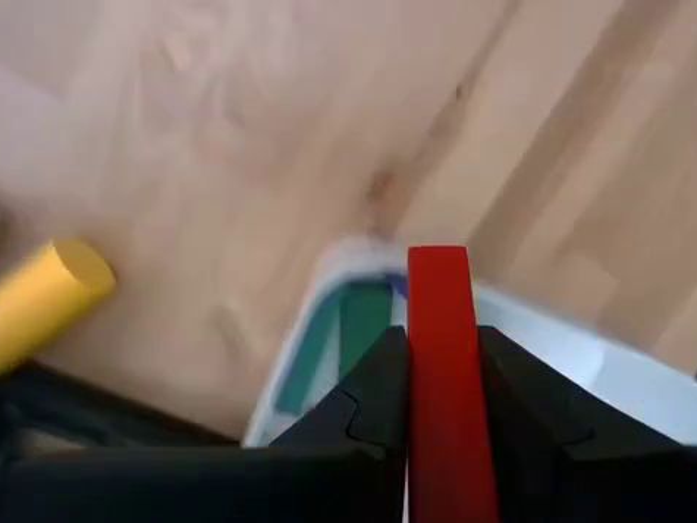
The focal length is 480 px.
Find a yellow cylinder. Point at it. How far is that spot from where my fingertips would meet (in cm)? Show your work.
Where the fingertips would meet: pixel (433, 352), depth ≈ 11.0 cm
Yellow cylinder: pixel (28, 303), depth ≈ 19.3 cm
Forward = object depth - fingertip depth = 19.3 - 11.0 = 8.3 cm
Right of the fingertips ≈ -15.8 cm
Down from the fingertips ≈ -0.5 cm
Total distance = sqrt(forward^2 + right^2 + down^2) = sqrt(8.3^2 + (-15.8)^2 + (-0.5)^2) = 17.9 cm
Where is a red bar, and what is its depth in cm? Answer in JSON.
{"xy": [440, 360], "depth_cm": 9.2}
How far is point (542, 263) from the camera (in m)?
0.257
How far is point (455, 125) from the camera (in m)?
0.226
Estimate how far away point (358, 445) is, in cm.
5.8
